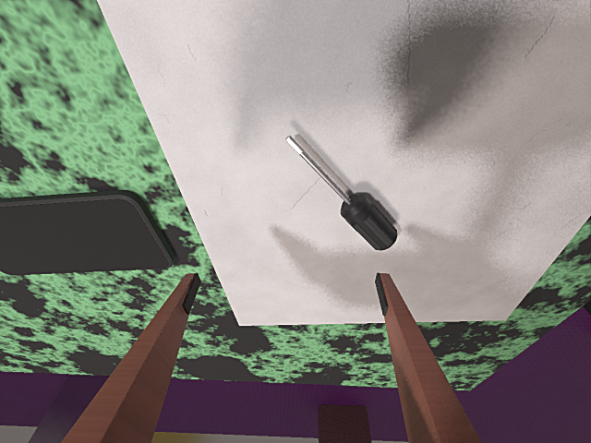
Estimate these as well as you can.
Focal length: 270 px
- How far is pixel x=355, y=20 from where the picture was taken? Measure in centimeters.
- around 10.8 cm
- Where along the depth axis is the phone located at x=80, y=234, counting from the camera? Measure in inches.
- around 7.1 in
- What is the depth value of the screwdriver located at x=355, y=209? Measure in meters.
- around 0.149 m
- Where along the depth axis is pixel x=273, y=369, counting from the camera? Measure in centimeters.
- around 34.0 cm
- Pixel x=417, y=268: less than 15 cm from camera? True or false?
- false
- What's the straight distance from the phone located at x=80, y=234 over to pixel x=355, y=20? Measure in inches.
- around 8.0 in
